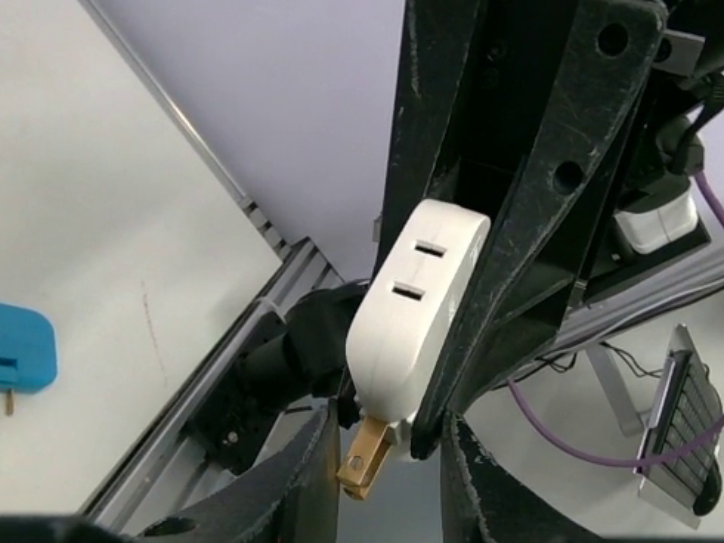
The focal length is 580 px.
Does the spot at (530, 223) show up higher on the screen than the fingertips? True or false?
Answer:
True.
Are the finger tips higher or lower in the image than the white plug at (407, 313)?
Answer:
Lower.
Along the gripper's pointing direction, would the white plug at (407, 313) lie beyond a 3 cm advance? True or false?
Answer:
False.
